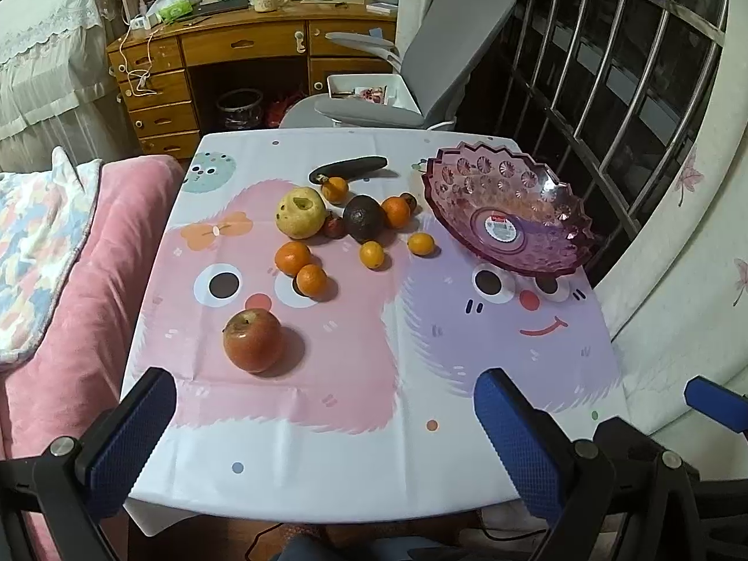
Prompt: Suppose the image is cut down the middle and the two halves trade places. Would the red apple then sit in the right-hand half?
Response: yes

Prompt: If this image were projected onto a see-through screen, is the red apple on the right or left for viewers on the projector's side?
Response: left

